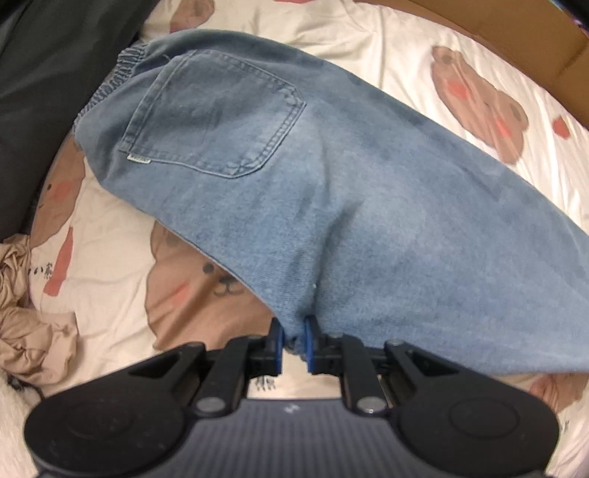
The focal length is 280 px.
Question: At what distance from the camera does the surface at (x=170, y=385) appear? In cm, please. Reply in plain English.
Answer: In camera coordinates, the surface at (x=170, y=385) has a depth of 6.1 centimetres.

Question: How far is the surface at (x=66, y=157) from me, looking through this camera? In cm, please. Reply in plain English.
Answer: The surface at (x=66, y=157) appears at a camera distance of 23.9 centimetres.

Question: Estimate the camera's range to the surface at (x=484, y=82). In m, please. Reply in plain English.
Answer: The surface at (x=484, y=82) has a depth from the camera of 0.286 metres.

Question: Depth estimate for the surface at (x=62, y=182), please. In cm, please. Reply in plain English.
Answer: The z-distance from the camera to the surface at (x=62, y=182) is 23.4 centimetres.

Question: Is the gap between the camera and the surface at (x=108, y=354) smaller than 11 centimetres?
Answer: no

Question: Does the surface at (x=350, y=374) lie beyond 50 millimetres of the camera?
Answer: yes

